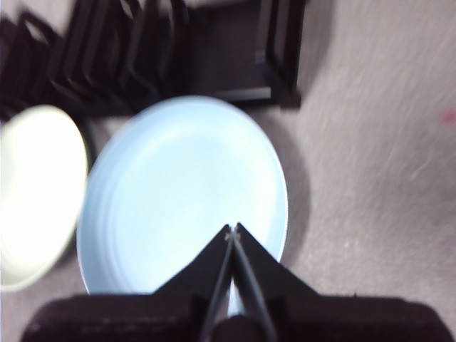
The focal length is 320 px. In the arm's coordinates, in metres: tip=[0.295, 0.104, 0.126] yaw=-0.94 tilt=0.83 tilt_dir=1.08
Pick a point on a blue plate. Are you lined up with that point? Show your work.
Blue plate: at (182, 192)
Where the gripper would land, going straight down: (300, 257)
Gap right in the image ≈ -0.106 m
Gap up in the image ≈ 0.060 m
Image right, in the arm's axes = (cos(yaw), sin(yaw)) = (cos(-0.94), sin(-0.94)) = (0.590, -0.808)
Image up, in the arm's axes = (-sin(yaw), cos(yaw)) = (0.808, 0.590)
Move = gap right × image right + gap up × image up = -0.106 × (0.590, -0.808) + 0.060 × (0.808, 0.590) = (-0.014, 0.121) m
Goal = tip + move = (0.295, 0.104) + (-0.014, 0.121) = (0.281, 0.225) m
Length of the move = √((-0.014)² + 0.121²) = 0.122 m
Lined up (within 0.02 m)? 0.122 ≥ 0.02, so no
